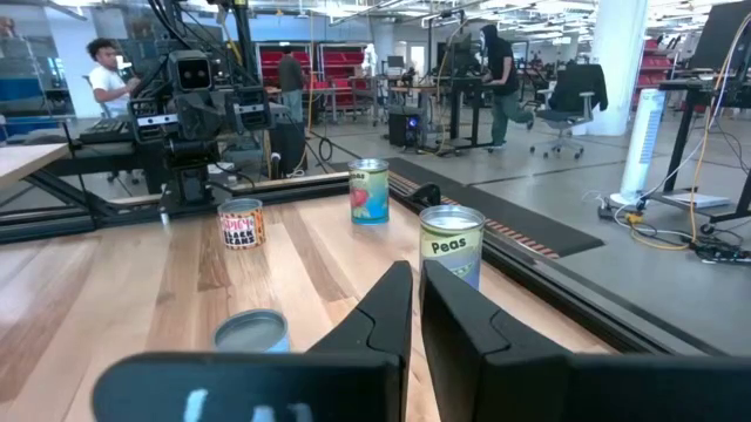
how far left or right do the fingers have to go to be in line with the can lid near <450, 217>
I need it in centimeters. 5.9 cm right.
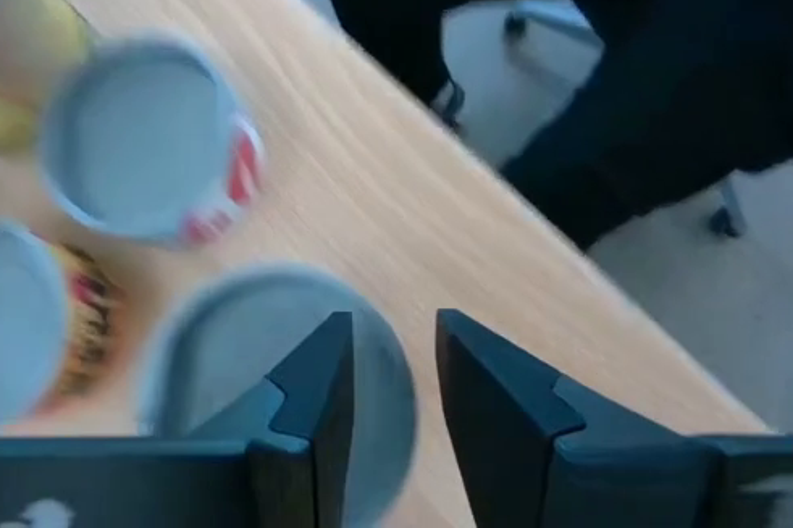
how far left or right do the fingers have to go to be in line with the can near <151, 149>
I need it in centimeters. 7.2 cm left.
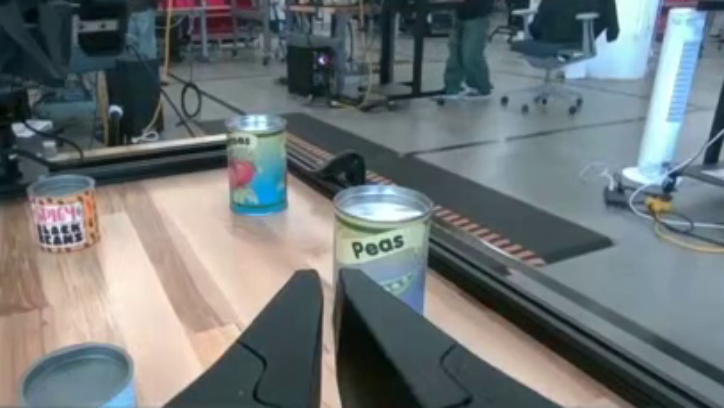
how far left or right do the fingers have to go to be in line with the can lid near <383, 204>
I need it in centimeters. 6.1 cm right.
